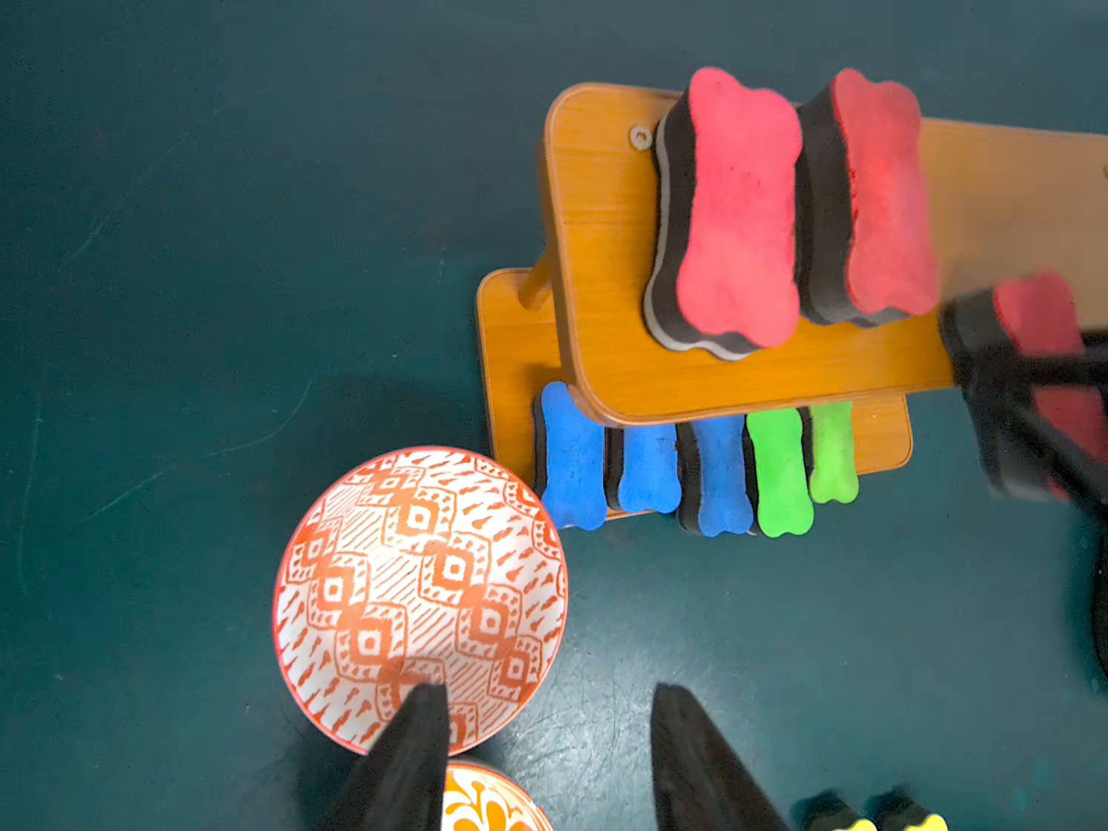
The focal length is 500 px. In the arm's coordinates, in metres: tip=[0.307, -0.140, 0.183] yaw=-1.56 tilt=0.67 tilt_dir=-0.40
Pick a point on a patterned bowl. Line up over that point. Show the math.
Patterned bowl: pixel (422, 578)
Where the gripper would land: (454, 588)
Offset right in the image: about -0.016 m
Offset up in the image: about 0.005 m
Image right, in the arm's axes = (cos(yaw), sin(yaw)) = (cos(-1.56), sin(-1.56)) = (0.011, -1.000)
Image up, in the arm's axes = (-sin(yaw), cos(yaw)) = (1.000, 0.011)
Move = offset right * image right + offset up * image up = -0.016 * (0.011, -1.000) + 0.005 * (1.000, 0.011) = (0.005, 0.016) m
Target = tip + move = (0.307, -0.140) + (0.005, 0.016) = (0.312, -0.124) m
Distance to move = sqrt(0.005^2 + 0.016^2) = 0.017 m
Lined up before the move (within 0.02 m)? 0.017 < 0.02, so yes
